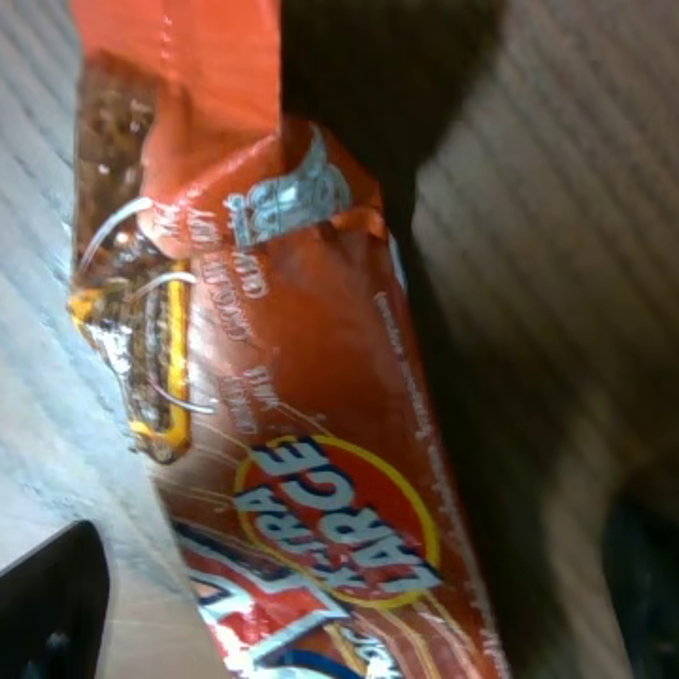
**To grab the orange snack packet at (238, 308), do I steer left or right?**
I'm going with left.

